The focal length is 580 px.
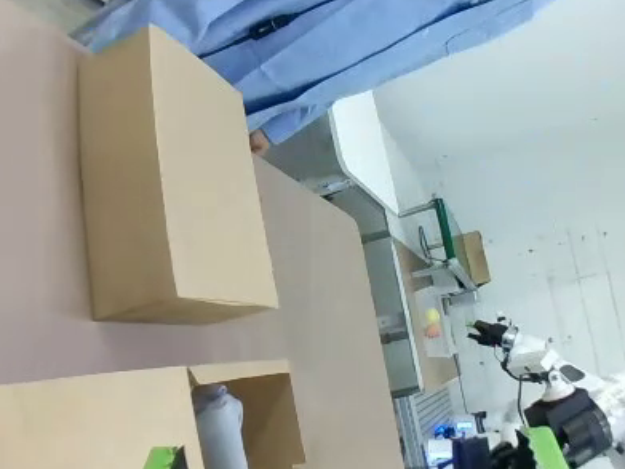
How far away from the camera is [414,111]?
3.502m

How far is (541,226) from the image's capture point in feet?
11.999

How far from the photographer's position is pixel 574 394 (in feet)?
1.939

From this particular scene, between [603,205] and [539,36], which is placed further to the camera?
[603,205]

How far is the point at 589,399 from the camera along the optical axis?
58.4 cm

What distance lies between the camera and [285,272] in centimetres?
82.9

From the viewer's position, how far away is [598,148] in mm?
3623

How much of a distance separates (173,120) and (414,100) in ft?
10.178

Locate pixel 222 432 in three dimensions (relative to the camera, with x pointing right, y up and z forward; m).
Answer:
(-0.069, -0.148, 0.417)

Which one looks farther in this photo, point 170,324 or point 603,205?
point 603,205

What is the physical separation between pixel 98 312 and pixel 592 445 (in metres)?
0.527

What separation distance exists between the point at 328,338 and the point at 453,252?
1445 millimetres

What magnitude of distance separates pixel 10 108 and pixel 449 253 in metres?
2.032

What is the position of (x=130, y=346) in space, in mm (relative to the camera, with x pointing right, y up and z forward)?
(-156, -93, 472)

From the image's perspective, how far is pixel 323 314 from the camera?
0.933 m

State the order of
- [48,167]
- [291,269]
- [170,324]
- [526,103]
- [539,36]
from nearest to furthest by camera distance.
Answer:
1. [48,167]
2. [170,324]
3. [291,269]
4. [539,36]
5. [526,103]

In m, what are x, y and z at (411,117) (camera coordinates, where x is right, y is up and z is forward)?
(0.614, 0.740, 3.569)

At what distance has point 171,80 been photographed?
1.552ft

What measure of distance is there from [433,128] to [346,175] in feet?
7.421

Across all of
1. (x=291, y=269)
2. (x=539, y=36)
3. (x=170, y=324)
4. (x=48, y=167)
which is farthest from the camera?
(x=539, y=36)

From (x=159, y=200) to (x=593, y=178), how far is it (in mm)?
3768

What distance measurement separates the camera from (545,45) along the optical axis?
9.627 feet

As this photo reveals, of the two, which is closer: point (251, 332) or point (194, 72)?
point (194, 72)
